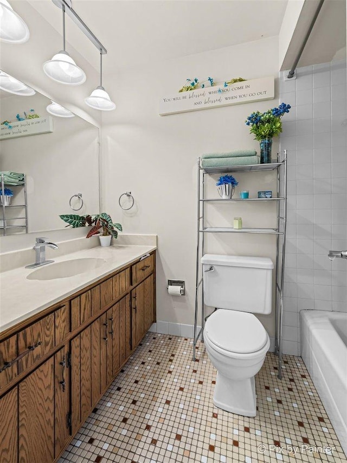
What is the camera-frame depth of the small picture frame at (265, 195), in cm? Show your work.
Opposite edges: (257, 194), (272, 194)
Actual size parallel to the image plane ≈ 11.7 cm
Apparent size = 272 − 257 = 15 px
Focal length ≈ 220 px
Distance from the camera = focal length × actual size ÷ apparent size = 220 × 11.7 ÷ 15 = 171.6 cm
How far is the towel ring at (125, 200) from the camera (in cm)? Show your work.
Opposite edges: (126, 191), (126, 211)
Actual size parallel to the image plane ≈ 19.5 cm
Apparent size = 211 − 191 = 20 px
Distance from the camera = focal length × actual size ÷ apparent size = 220 × 19.5 ÷ 20 = 214.5 cm
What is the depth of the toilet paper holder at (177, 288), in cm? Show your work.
Opposite edges: (166, 287), (185, 287)
Actual size parallel to the image plane ≈ 17.6 cm
Apparent size = 185 − 166 = 19 px
Distance from the camera = focal length × actual size ÷ apparent size = 220 × 17.6 ÷ 19 = 203.8 cm
